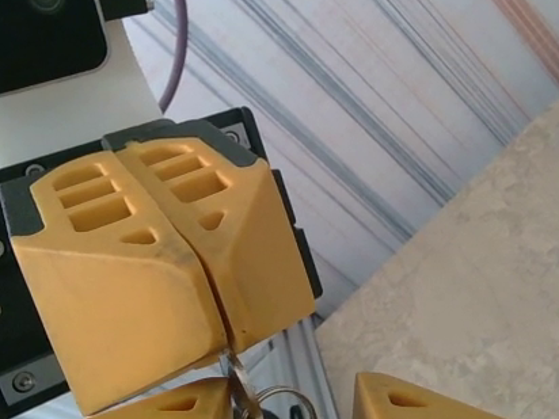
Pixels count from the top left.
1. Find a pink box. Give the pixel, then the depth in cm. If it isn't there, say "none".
none
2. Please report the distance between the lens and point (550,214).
52.2 cm.
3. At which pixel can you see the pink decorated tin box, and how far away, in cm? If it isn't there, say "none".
none
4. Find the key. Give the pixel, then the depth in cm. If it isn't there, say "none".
(228,368), 8.8 cm
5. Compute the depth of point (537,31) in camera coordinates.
66.8 cm.
